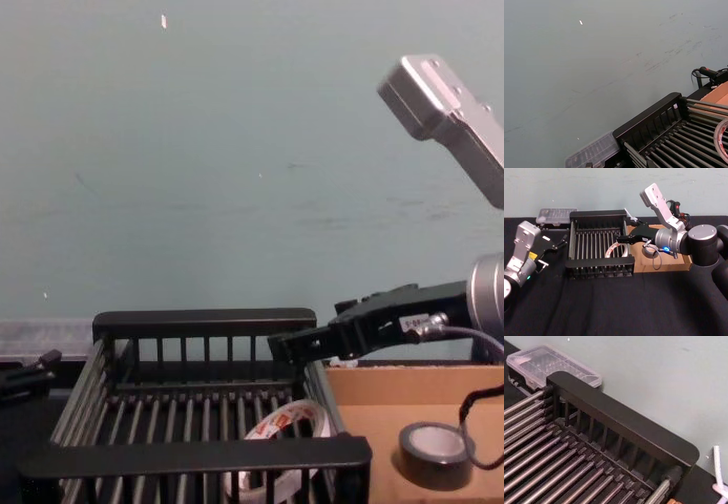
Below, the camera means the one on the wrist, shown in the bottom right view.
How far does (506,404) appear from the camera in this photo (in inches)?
16.85

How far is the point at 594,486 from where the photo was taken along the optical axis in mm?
332

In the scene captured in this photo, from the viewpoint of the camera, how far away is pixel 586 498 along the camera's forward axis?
0.31m

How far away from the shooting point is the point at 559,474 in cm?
32.5

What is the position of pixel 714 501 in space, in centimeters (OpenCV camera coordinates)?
(12.3, 10.3, 34.9)

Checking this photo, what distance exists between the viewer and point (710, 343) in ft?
1.03

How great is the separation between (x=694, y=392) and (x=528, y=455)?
9.13 inches

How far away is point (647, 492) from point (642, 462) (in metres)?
0.04

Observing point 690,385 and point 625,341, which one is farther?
point 625,341

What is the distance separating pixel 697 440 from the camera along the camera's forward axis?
38.3 cm

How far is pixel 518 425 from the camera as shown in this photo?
1.101ft

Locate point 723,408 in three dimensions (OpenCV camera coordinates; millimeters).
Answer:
(128, -14, 339)

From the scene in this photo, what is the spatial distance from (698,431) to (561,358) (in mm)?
255

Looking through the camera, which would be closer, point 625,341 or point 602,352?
point 625,341

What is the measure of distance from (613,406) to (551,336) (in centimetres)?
24.3

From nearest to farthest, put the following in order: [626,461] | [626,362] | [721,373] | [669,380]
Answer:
[721,373] → [626,461] → [669,380] → [626,362]

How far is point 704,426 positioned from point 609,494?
0.16m

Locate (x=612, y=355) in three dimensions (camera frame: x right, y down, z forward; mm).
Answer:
(-6, -97, 415)

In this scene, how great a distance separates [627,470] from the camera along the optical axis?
1.107 feet

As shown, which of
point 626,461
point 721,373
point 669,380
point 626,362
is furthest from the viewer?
point 626,362

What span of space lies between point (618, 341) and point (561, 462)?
0.628ft

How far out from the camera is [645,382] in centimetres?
39.8
